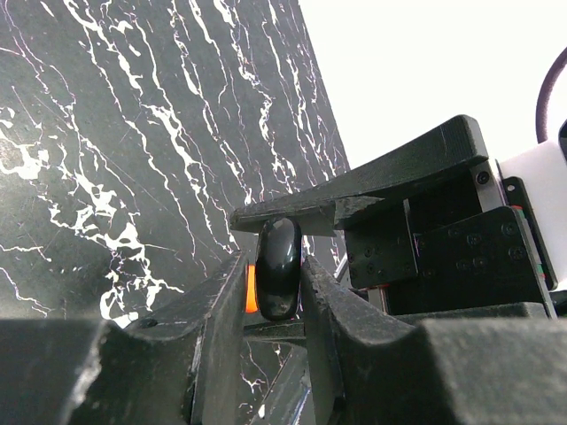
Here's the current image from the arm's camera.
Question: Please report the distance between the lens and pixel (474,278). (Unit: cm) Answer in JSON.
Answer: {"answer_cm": 14.9}

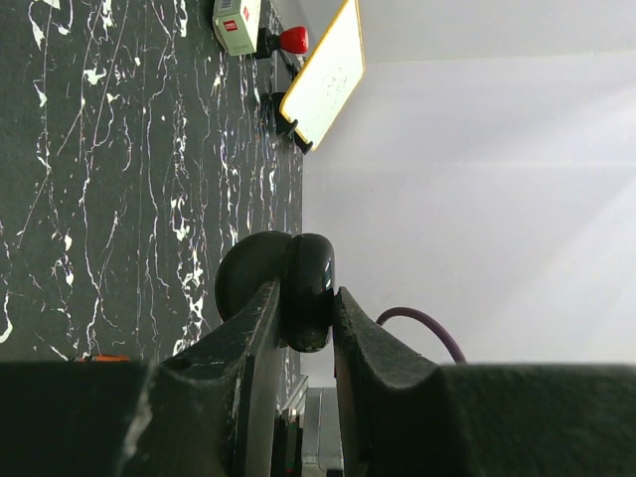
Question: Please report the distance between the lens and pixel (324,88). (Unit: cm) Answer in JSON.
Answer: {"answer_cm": 70.4}

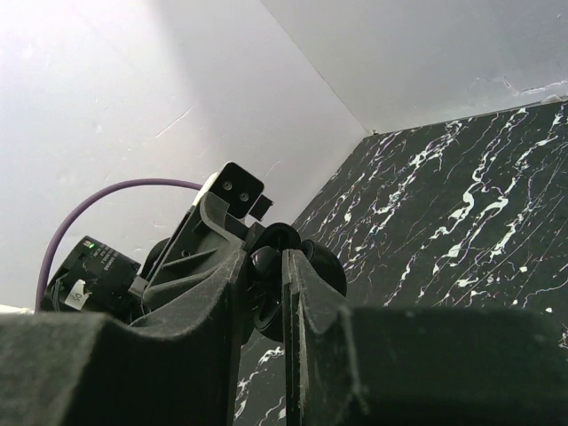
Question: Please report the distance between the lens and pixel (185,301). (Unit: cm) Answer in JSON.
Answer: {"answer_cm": 8.8}

